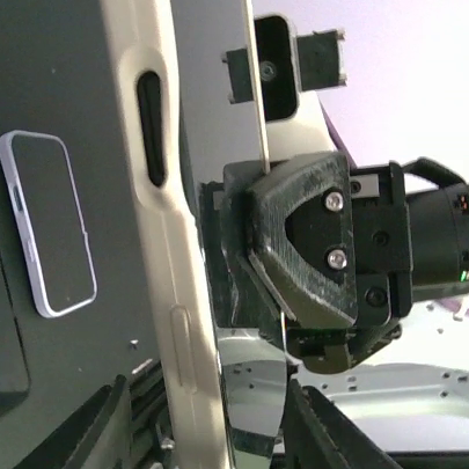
How far should I advance the hand so its fingertips are level with the phone at (x=35, y=160), in cm? approximately 29.2 cm
In this picture, the phone at (x=35, y=160) is left of the gripper or right? left
